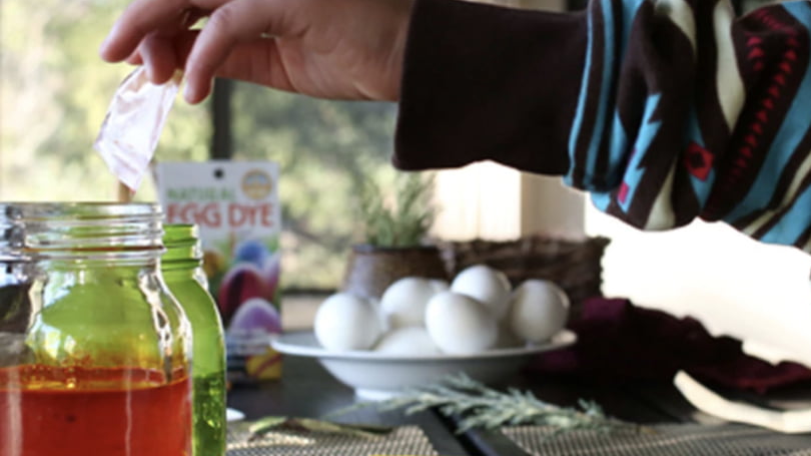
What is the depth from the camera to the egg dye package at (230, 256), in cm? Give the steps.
Edge pixels: (222, 159), (233, 380)
True size across the line of sight ≈ 19.7 cm
Size in the image = √((233 - 222)² + (380 - 159)²) = 221 px
Focal length ≈ 1290 px
Distance from the camera = focal length × true size / size in the image = 1290 × 19.7 / 221 = 115.0 cm
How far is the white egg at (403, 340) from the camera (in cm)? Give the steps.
Edge pixels: (373, 349), (439, 349)
True size across the line of sight ≈ 5.6 cm
Size in the image = 439 - 373 = 66 px
Distance from the camera = focal length × true size / size in the image = 1290 × 5.6 / 66 = 109.5 cm
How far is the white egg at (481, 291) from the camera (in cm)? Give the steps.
Edge pixels: (456, 275), (509, 307)
True size across the line of sight ≈ 5.6 cm
Size in the image = √((509 - 456)² + (307 - 275)²) = 62 px
Distance from the camera = focal length × true size / size in the image = 1290 × 5.6 / 62 = 116.5 cm
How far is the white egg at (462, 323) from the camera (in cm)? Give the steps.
Edge pixels: (425, 324), (499, 324)
True size across the line of sight ≈ 6.2 cm
Size in the image = 499 - 425 = 74 px
Distance from the camera = focal length × true size / size in the image = 1290 × 6.2 / 74 = 108.1 cm
